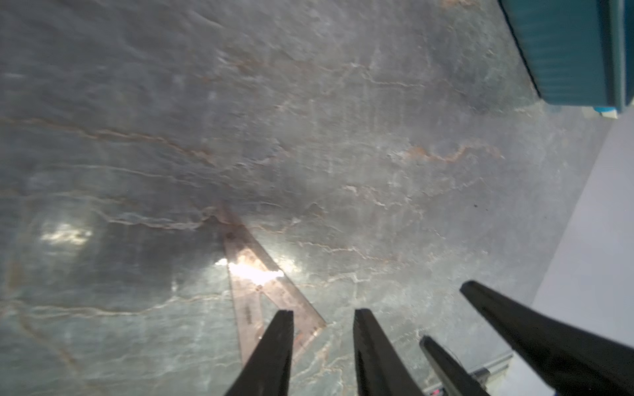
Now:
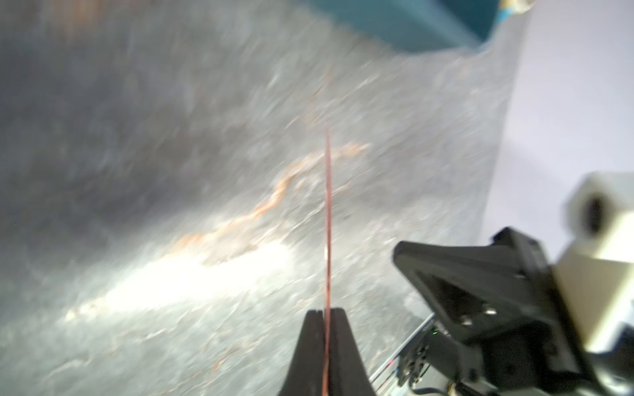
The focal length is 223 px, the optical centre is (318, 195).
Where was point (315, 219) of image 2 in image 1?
[463, 191]
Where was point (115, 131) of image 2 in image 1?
[430, 63]
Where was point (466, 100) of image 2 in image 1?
[559, 167]
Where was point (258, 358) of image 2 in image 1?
[398, 281]
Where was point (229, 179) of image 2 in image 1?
[448, 125]
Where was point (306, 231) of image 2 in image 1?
[457, 196]
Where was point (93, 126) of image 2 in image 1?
[427, 54]
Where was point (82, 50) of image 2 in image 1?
[442, 16]
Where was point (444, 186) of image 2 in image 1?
[526, 234]
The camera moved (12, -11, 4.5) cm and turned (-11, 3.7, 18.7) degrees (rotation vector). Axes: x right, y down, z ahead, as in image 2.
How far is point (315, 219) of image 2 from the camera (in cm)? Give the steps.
In image 1: (463, 191)
Lens distortion: small
Corrected for the turn = (463, 191) rotated by (11, -3.7, -18.7) degrees = (433, 105)
Parallax in x = 433 − 315 = 118 px
Pixels from centre = 433 − 318 = 115 px
Depth = (focal length × move right − pixels from centre × move ahead) / parallax = (223 × 12 − 115 × 4.5) / 118 = (2676 − 517.5) / 118 = 2158.5 / 118 = 18.3 cm
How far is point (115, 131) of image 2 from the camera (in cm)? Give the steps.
In image 1: (430, 63)
Lens distortion: small, but non-square pixels can throw off triangulation
Depth by eye ≈ 9.5 cm
